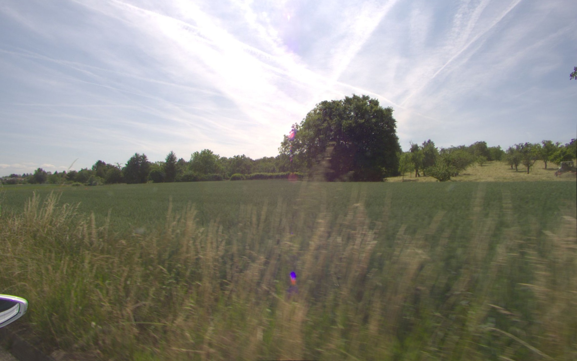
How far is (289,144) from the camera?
52.4 meters

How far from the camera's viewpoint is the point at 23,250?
13.1 feet

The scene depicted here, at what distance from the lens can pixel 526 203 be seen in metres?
6.70

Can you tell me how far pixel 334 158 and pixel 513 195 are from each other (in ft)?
119

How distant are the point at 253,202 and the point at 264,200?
1.25 ft

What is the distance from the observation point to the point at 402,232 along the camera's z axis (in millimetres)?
4130

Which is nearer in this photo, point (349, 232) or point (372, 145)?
point (349, 232)

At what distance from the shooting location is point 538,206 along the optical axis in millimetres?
6326

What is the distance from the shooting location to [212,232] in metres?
4.37

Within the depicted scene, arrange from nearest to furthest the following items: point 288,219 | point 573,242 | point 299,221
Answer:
point 573,242
point 299,221
point 288,219

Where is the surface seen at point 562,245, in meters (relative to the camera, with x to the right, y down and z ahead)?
(2.71, 0.56, 2.93)

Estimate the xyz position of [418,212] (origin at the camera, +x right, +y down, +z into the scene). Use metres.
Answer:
(2.55, 0.49, 5.78)

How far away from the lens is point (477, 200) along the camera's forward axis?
797 cm

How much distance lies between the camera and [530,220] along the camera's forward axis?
4.70 metres

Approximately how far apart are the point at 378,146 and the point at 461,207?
113ft

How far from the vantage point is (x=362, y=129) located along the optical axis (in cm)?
4019

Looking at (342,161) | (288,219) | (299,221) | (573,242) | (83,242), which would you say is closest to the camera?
(573,242)

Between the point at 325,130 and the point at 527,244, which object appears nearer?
the point at 527,244

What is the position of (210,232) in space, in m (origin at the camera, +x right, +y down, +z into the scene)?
(-1.24, 0.71, 4.67)

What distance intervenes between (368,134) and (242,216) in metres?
36.5

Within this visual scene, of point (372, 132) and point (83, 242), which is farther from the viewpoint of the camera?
point (372, 132)

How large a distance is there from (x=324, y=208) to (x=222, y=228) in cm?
292

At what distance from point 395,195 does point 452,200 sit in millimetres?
2076
